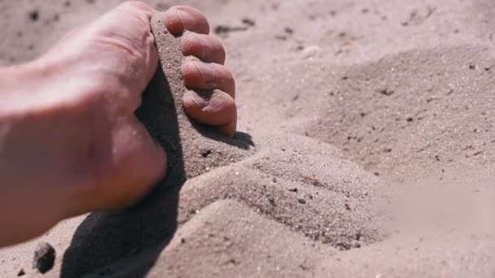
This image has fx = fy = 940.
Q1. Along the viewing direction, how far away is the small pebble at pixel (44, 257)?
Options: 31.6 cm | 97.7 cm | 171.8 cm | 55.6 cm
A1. 55.6 cm

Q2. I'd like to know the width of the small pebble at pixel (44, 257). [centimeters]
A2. 1.2 cm

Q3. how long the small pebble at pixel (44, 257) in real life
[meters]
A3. 0.018 m

